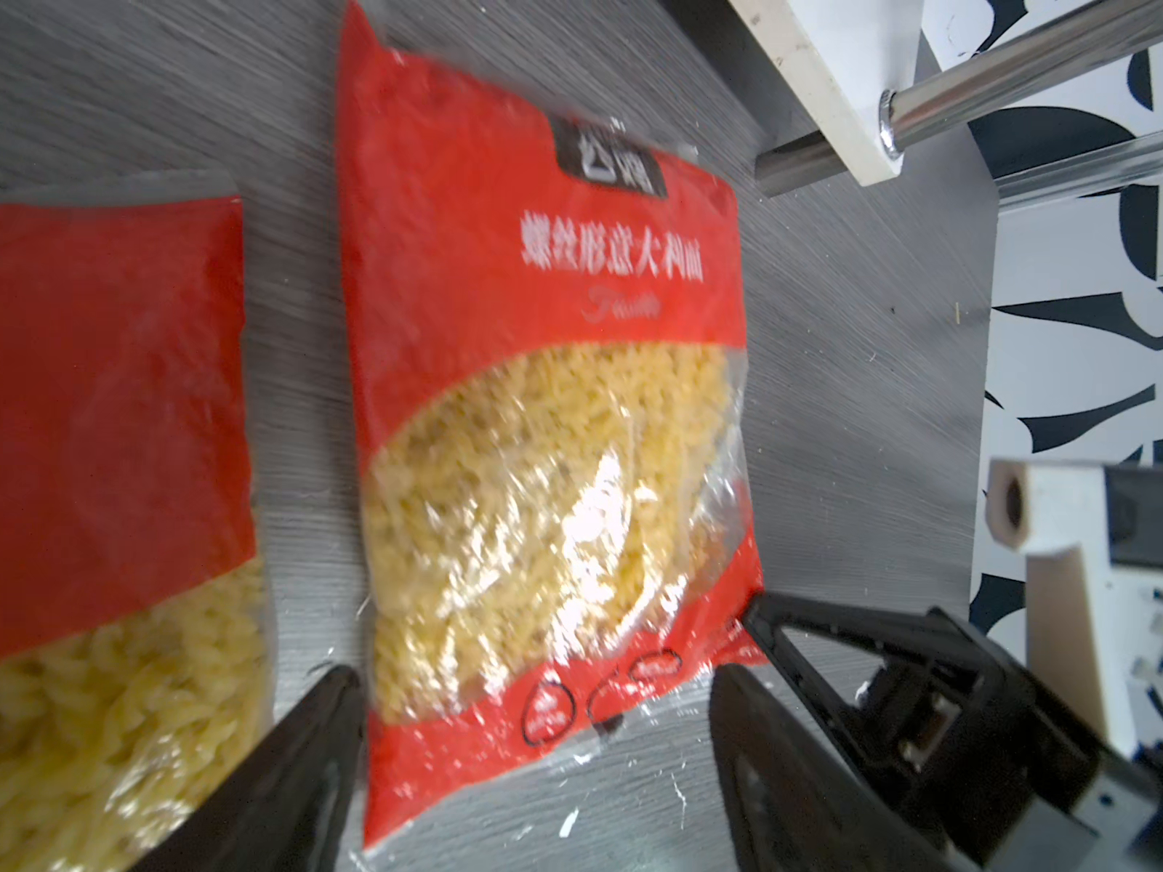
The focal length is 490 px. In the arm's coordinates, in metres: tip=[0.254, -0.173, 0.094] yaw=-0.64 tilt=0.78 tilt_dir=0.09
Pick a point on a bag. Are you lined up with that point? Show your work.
Bag: pixel (541, 259)
Going straight down, the gripper lands at: (426, 623)
Offset right in the picture ≈ 0.032 m
Offset up in the picture ≈ 0.096 m
Picture right, in the arm's axes = (cos(yaw), sin(yaw)) = (cos(-0.64), sin(-0.64)) = (0.802, -0.597)
Picture up, in the arm's axes = (-sin(yaw), cos(yaw)) = (0.597, 0.802)
Move = offset right × picture right + offset up × picture up = 0.032 × (0.802, -0.597) + 0.096 × (0.597, 0.802) = (0.083, 0.058) m
Goal = tip + move = (0.254, -0.173) + (0.083, 0.058) = (0.337, -0.115) m
Length of the move = √(0.083² + 0.058²) = 0.101 m
Lined up (within 0.02 m)? 0.101 ≥ 0.02, so no
